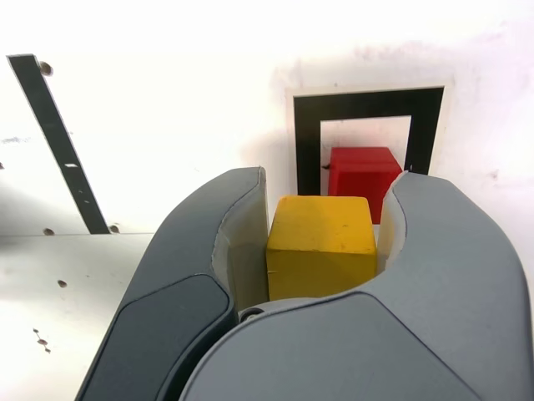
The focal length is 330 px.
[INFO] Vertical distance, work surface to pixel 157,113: 0 cm
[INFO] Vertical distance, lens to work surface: 22 cm
